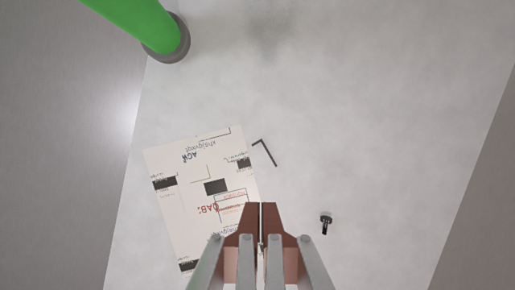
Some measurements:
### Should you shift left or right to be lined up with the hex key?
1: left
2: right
2

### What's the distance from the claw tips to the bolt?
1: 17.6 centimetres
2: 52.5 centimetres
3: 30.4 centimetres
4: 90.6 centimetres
3

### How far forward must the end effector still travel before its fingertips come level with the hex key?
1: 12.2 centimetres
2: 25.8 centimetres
2

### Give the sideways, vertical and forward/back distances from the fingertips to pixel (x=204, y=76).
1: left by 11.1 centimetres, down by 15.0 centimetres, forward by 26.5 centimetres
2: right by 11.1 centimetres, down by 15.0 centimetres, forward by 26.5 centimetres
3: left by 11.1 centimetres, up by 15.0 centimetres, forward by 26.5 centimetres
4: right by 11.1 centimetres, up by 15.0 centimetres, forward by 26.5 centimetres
3

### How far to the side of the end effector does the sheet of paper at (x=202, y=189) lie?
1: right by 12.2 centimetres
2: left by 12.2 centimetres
2

